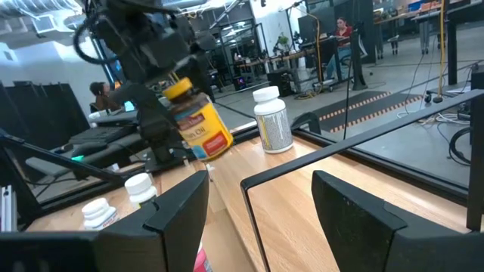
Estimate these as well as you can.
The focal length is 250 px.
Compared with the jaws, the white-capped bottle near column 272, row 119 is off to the right.
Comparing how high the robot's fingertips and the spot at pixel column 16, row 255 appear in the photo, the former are higher.
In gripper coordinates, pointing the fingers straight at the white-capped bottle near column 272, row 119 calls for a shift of 2.0 in right and 3.3 in down.
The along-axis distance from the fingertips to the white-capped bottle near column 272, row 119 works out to 14.7 in.
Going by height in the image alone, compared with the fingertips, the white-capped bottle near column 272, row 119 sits higher.
